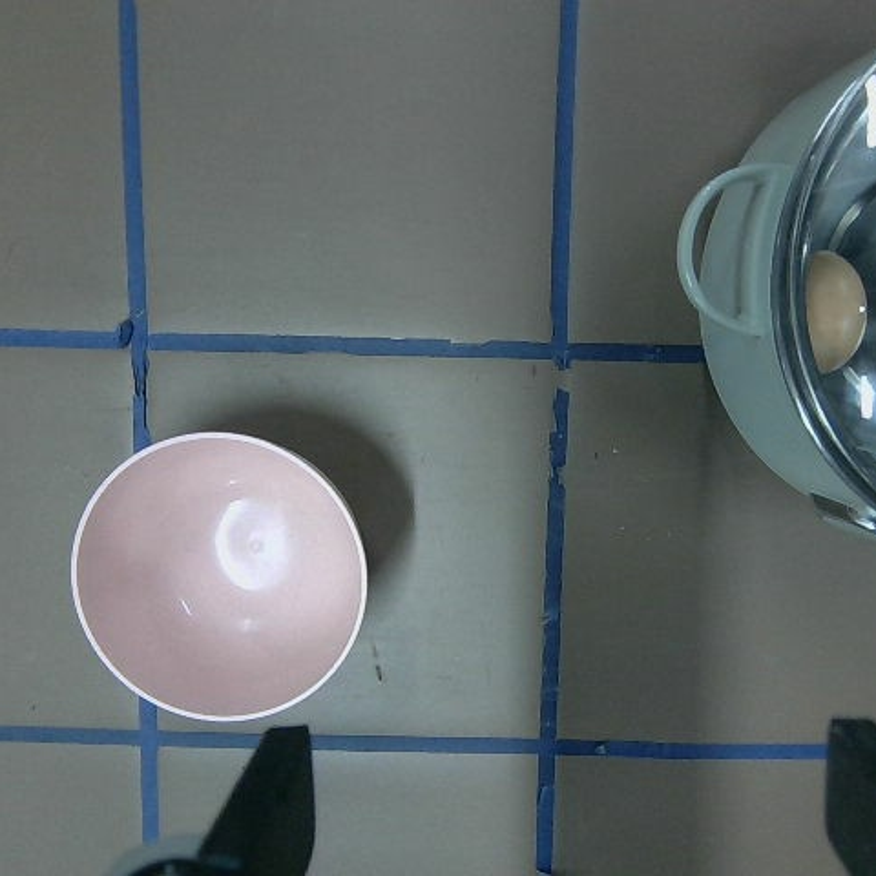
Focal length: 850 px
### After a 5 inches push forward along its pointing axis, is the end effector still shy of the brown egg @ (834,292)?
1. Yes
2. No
1

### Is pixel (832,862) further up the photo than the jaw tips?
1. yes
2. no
2

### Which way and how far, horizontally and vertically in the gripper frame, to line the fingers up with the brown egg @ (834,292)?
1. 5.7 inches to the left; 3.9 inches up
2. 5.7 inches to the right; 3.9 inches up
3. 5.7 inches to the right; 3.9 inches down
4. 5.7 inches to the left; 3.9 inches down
2

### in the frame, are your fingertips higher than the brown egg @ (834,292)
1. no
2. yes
1

